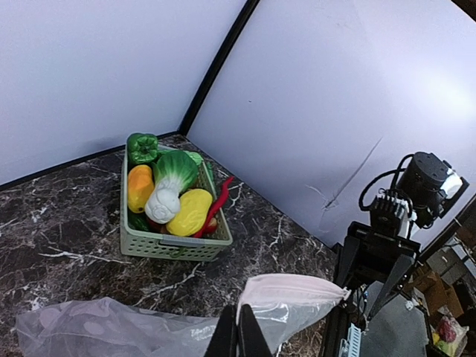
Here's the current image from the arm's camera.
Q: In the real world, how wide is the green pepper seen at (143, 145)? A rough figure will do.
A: Around 67 mm, I'd say.
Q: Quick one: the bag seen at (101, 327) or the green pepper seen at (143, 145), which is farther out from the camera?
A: That's the green pepper.
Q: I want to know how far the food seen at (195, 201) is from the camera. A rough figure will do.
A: Somewhere near 460 mm.
